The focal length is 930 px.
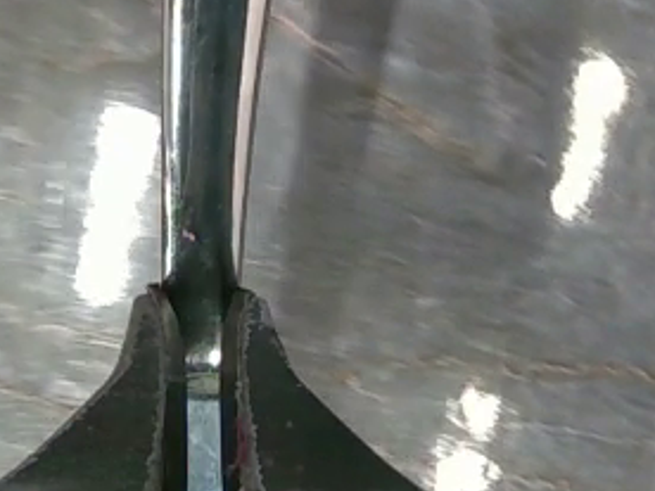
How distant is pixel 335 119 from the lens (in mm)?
170

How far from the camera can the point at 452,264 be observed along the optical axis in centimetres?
17.5

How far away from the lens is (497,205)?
0.171m

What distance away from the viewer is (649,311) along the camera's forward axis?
0.565 ft

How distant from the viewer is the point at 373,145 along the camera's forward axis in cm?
17.1

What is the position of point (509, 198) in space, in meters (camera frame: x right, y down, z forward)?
(0.032, -0.009, 0.170)

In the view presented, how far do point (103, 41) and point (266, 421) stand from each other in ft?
0.336

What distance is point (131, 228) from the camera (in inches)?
7.25

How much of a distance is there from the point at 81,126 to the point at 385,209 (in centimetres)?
6.2

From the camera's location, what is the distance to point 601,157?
16.5 centimetres

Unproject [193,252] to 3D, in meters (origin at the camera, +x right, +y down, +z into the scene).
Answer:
(-0.021, 0.001, 0.141)

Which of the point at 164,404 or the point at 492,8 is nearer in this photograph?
the point at 164,404

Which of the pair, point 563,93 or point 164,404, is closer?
point 164,404

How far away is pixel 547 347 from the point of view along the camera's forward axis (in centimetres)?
17.7

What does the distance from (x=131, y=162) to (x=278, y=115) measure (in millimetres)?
32

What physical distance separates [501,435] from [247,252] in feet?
0.196

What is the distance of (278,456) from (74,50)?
0.371 feet

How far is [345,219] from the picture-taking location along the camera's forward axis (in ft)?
0.577

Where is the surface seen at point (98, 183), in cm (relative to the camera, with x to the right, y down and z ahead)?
(-4.6, -1.2, 18.2)
